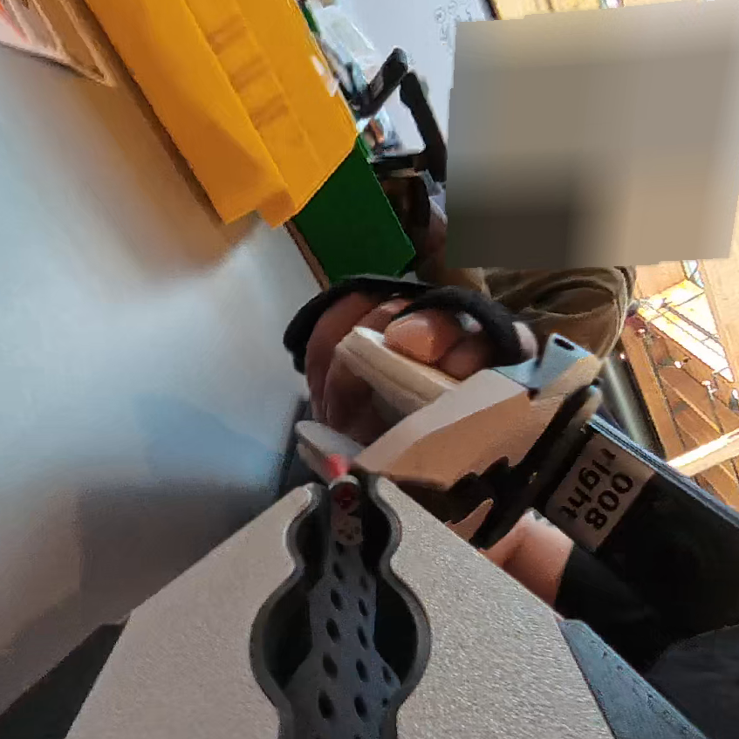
In this image, the depth of the green bin at 352,222 is roughly 86.8 cm.
The spot at pixel 311,555 lies at roughly 11.6 cm from the camera.
From the viewpoint of this photo, the spot at pixel 122,566 is 20.2 cm away.
Comparing the spot at pixel 391,171 and the spot at pixel 359,208, the more distant object is the spot at pixel 391,171.
Seen from the camera, of the spot at pixel 422,171 and the spot at pixel 385,365 the further one is the spot at pixel 422,171.
The camera sees the spot at pixel 337,302 at a depth of 27.7 cm.
